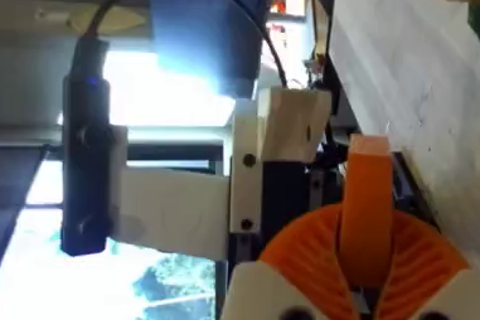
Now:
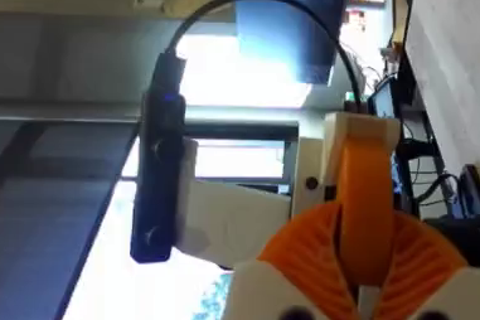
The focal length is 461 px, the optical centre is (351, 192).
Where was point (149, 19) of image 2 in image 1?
[53, 34]
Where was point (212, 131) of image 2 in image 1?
[130, 152]
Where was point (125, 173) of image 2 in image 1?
[29, 200]
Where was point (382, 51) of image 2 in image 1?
[305, 62]
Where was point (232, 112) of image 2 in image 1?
[151, 132]
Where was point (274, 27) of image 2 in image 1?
[194, 40]
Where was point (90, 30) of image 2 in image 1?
out of view
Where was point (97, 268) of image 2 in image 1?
[1, 306]
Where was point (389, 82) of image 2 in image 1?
[315, 87]
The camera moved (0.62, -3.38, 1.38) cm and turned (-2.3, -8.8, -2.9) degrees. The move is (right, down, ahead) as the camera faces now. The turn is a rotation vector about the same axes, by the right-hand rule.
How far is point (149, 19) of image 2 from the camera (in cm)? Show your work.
Match in image 1: (53, 34)
Lens distortion: small
Without the rotation = (53, 34) rotated by (2.3, 8.8, 2.9) degrees = (150, 14)
Shift in y = 14 - 19 = -5 px, too small to triangulate
Depth ≈ 329.4 cm
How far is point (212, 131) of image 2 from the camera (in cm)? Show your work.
Match in image 1: (130, 152)
Lens distortion: small
Without the rotation = (130, 152) rotated by (2.3, 8.8, 2.9) degrees = (213, 127)
Shift in y = 127 - 131 = -4 px, too small to triangulate
Depth ≈ 389.3 cm
